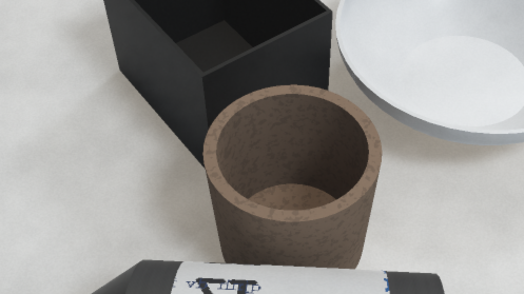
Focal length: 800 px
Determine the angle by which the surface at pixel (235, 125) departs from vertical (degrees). 2
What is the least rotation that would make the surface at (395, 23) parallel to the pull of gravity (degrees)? 56
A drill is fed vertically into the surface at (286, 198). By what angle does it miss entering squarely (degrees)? 0
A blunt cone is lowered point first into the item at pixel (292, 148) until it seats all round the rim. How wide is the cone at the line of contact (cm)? 4.9
